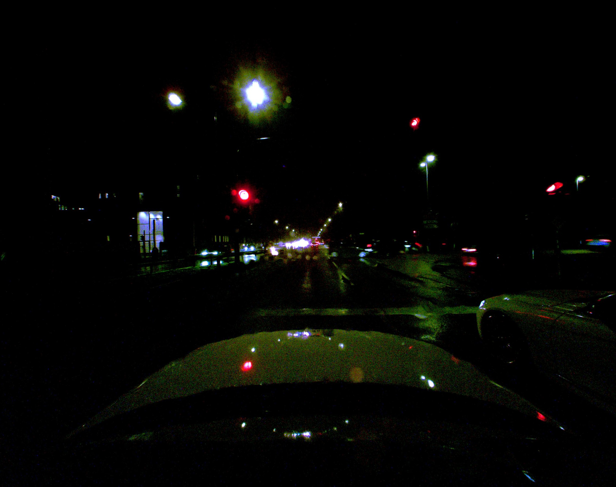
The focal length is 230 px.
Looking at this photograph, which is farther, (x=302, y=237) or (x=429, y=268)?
(x=302, y=237)

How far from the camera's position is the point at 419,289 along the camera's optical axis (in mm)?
7302

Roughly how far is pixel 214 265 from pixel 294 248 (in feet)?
93.7

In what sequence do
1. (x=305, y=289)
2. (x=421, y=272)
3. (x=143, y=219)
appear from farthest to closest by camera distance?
(x=143, y=219) > (x=421, y=272) > (x=305, y=289)

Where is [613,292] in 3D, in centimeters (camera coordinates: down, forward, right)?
(41, 190, 248)

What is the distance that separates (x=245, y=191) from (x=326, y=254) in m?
14.7

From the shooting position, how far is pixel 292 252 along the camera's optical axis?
4227 cm

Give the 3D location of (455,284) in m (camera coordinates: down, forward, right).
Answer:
(1.45, 8.11, 5.05)

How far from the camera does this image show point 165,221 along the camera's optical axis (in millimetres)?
42479

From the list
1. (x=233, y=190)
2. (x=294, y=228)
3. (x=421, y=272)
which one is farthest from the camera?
(x=294, y=228)

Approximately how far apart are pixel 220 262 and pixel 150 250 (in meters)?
20.9

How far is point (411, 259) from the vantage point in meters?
17.8

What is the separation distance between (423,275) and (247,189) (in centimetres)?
813

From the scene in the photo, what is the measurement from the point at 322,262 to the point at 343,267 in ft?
13.4

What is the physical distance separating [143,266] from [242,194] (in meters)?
6.60

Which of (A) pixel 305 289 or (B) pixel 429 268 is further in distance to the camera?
(B) pixel 429 268

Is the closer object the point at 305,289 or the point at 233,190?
the point at 305,289

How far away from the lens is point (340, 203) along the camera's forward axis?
5323cm

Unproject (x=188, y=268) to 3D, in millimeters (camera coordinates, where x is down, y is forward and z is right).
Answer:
(1421, 12588, -6785)

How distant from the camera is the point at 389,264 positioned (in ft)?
48.8

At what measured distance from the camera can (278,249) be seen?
62.3ft

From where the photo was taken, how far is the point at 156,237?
94.0 feet

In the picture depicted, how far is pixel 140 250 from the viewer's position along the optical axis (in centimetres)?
3235
